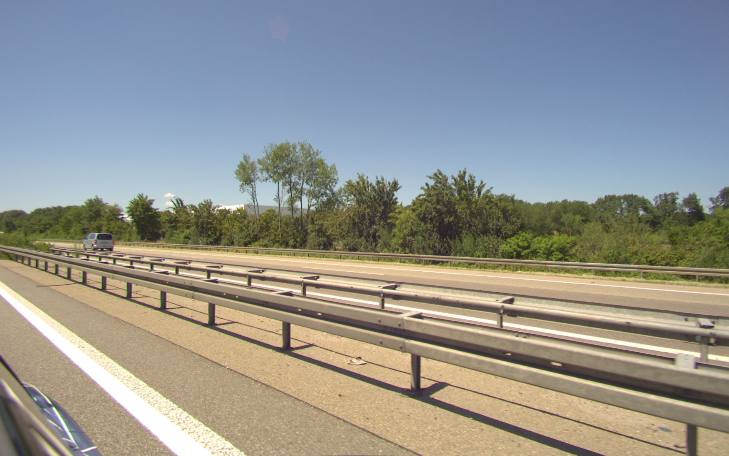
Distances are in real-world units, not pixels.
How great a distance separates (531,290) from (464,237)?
1437cm

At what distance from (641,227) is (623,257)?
90.2 inches

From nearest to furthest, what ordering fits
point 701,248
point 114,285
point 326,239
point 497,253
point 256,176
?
point 114,285
point 701,248
point 497,253
point 326,239
point 256,176

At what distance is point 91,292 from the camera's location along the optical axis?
31.5 feet

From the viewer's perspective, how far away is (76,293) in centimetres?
935

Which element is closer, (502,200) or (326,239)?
(502,200)

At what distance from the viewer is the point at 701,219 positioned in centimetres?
2068

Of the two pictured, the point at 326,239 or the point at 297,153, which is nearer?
the point at 326,239

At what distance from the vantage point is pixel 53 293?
9.35 meters

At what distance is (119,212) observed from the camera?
79.4m

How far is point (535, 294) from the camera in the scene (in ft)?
37.2

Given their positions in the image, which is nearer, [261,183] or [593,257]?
[593,257]

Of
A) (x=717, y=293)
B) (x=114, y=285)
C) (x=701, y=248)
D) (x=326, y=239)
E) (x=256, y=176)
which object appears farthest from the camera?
(x=256, y=176)

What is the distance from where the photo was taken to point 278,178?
3939 cm

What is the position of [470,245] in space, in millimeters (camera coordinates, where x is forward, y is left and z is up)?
(26137, -7703, -1275)

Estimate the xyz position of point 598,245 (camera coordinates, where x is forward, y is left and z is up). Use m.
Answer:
(22.06, -13.97, -1.08)

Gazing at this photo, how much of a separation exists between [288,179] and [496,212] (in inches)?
900

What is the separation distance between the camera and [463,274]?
19098 mm

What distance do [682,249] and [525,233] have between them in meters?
7.52

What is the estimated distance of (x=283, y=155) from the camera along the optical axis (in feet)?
129

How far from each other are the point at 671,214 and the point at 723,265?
133 inches

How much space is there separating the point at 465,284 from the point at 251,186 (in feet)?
115

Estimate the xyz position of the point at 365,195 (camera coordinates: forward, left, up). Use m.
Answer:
(33.32, -0.62, 2.62)
